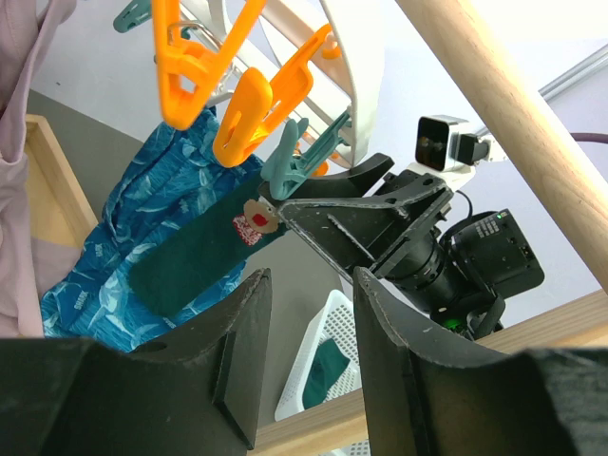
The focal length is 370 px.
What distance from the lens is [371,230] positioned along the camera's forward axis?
26.5cm

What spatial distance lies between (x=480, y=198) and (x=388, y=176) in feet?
2.621

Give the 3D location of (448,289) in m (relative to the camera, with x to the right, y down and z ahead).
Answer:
(0.121, 0.053, 0.320)

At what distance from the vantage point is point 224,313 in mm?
97

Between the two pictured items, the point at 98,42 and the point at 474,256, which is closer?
the point at 474,256

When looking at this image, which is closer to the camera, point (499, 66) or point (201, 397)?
point (201, 397)

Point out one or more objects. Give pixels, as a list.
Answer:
- dark teal sock (195,259)
- teal peg (286,164)

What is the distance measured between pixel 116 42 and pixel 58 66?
0.110m

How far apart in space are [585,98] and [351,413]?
42.12 inches

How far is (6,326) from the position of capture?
16.93 inches

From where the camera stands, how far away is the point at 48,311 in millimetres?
461

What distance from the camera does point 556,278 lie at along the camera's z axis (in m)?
0.839

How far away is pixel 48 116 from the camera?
64.4 cm

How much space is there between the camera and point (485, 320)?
303 mm

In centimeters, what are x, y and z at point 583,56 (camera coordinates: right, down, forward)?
(68.9, -43.1, 91.9)

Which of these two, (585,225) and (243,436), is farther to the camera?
(585,225)

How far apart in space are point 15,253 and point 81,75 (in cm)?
38.0

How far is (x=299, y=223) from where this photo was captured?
249mm
